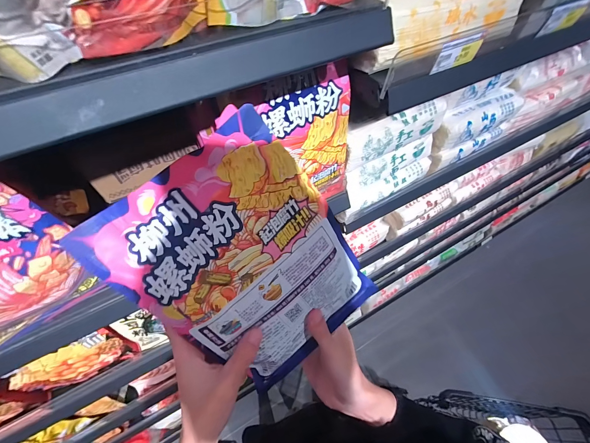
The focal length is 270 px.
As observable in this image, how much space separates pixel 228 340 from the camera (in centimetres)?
25.6

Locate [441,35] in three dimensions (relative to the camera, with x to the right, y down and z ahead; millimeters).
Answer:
(172, -218, 314)

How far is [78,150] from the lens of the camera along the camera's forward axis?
1.262ft

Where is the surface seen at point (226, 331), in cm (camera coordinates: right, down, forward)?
(-6.4, 10.2, 24.9)

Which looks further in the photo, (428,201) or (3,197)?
(428,201)

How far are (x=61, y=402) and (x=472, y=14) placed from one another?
0.939 metres

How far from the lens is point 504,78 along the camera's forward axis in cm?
53.8

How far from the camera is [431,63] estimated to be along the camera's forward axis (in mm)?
327

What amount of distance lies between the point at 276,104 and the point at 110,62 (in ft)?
0.601

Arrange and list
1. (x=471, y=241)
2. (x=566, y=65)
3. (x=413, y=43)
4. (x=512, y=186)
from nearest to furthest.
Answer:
1. (x=413, y=43)
2. (x=566, y=65)
3. (x=512, y=186)
4. (x=471, y=241)

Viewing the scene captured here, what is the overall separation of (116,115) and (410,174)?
527 millimetres

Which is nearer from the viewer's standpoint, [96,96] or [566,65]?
[96,96]

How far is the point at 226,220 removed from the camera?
23.5 cm

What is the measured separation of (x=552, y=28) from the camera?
1.297 feet

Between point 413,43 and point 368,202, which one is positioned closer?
point 413,43

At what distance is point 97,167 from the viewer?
1.386 feet

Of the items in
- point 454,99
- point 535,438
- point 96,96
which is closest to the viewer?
point 96,96

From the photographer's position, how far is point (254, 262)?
244mm

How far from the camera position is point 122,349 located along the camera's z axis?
0.537 metres

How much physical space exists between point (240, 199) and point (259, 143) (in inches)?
2.05

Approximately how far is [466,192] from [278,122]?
2.649ft

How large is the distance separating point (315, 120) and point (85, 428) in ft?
3.108

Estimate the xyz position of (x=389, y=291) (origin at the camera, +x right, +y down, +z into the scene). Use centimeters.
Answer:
(50.4, 37.2, 142.2)
